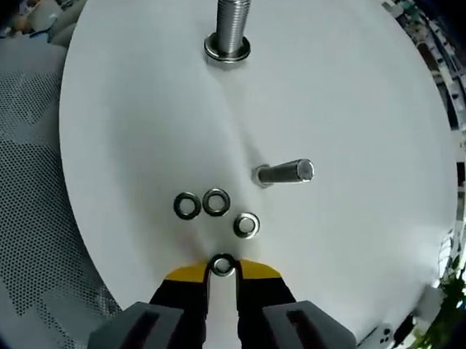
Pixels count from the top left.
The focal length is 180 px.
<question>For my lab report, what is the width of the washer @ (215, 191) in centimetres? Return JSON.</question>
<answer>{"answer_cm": 2.0}</answer>
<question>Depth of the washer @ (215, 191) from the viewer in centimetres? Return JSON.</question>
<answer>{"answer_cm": 12.2}</answer>
